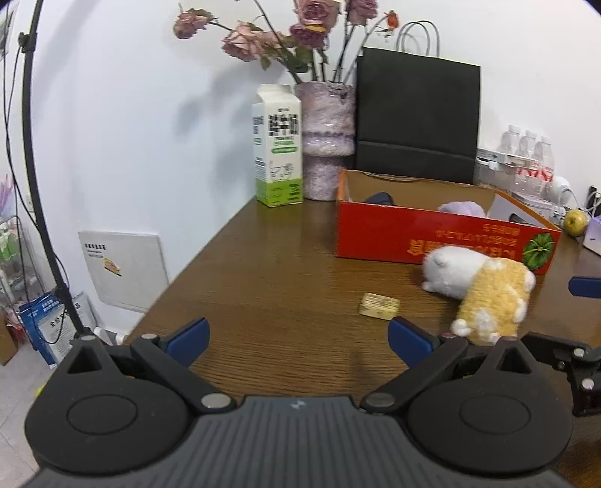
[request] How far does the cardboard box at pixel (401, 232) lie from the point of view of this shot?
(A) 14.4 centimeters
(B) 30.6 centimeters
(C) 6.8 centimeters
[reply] B
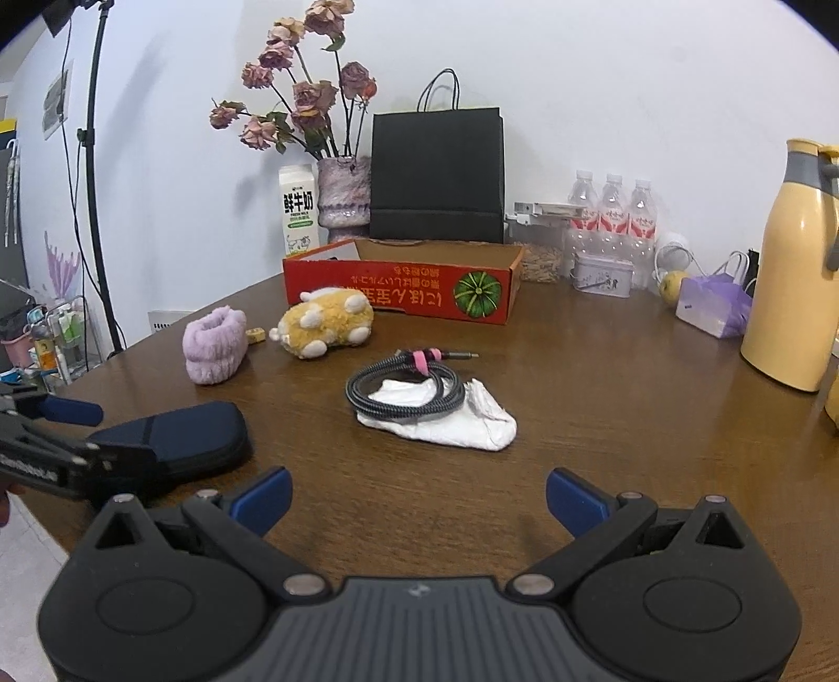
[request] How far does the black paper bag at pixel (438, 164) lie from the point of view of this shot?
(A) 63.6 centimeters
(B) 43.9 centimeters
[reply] A
